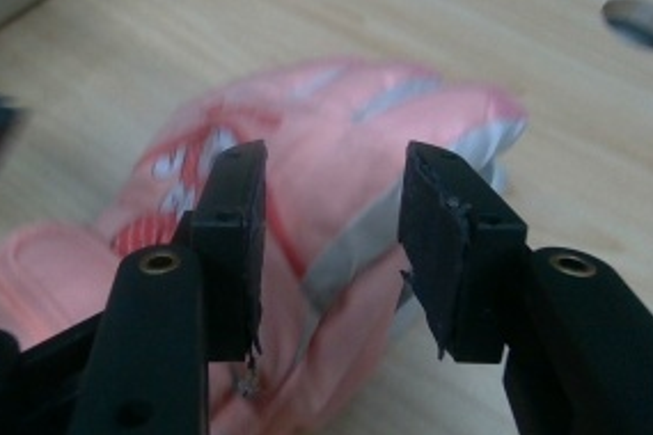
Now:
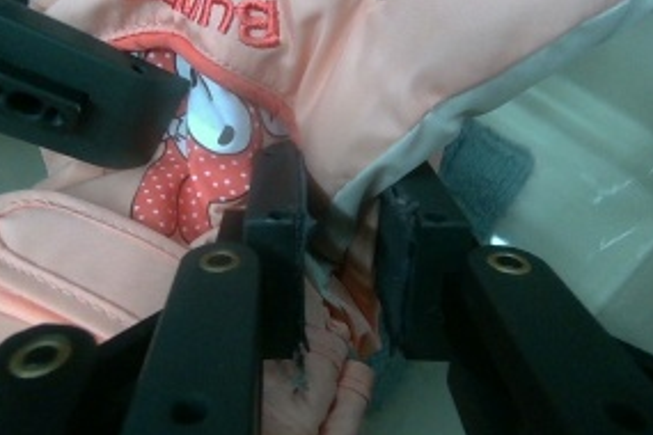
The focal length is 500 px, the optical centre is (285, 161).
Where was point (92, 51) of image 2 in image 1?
moved
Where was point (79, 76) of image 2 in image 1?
moved
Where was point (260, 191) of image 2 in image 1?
on the gripper
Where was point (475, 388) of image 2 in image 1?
on the gripper
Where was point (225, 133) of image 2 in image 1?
out of view
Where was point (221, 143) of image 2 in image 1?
out of view
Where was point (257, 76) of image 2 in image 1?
out of view
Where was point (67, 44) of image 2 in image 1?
moved
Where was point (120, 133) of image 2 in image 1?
moved
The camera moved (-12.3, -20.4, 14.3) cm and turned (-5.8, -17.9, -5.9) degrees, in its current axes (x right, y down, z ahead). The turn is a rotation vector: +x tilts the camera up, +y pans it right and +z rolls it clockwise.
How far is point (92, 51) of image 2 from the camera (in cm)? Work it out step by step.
Match in image 1: it moved, so can't triangulate
Estimated depth ≈ 8.0 cm
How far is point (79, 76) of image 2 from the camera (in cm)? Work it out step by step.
Match in image 1: it moved, so can't triangulate
Estimated depth ≈ 8.1 cm
